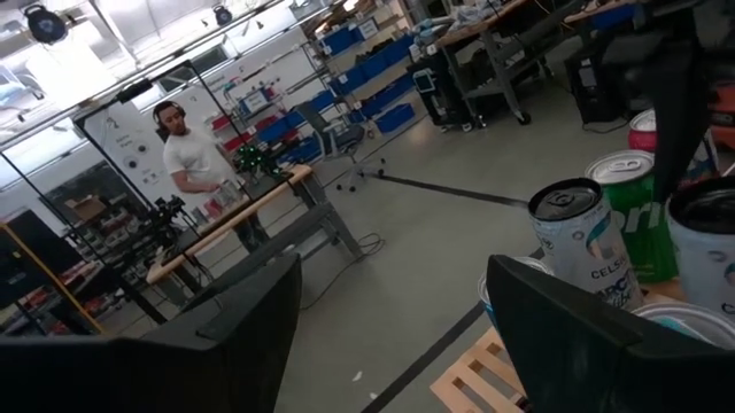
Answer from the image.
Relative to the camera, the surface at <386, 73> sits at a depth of 5056 mm.
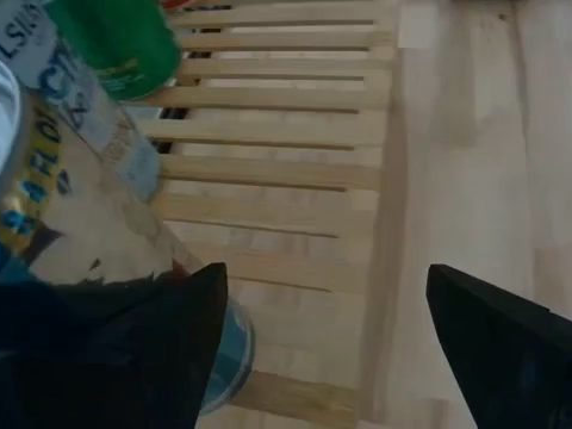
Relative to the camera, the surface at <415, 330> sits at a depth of 316 mm.
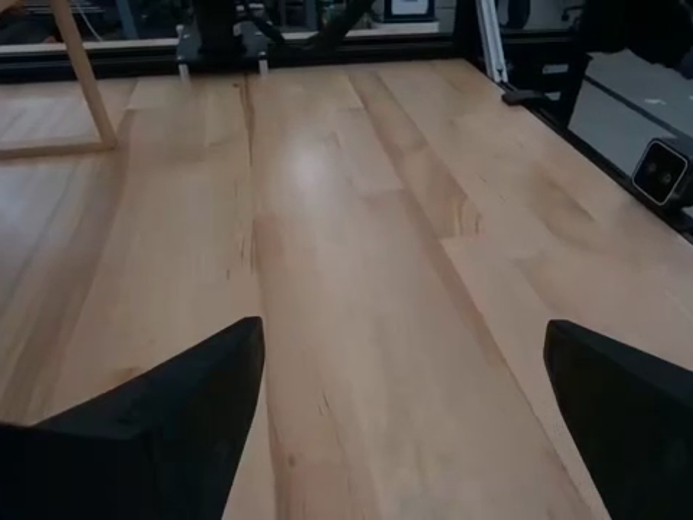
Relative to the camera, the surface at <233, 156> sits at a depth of 475 mm.
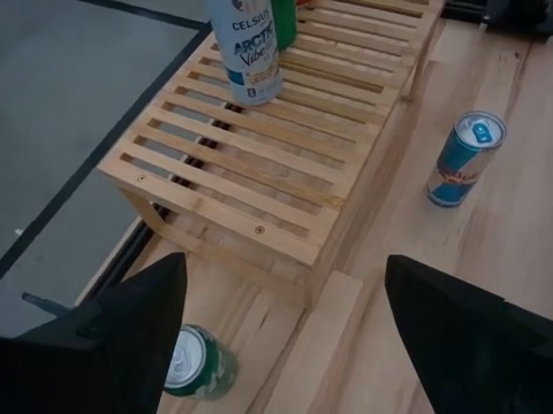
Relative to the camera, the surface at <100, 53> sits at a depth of 2188 mm.
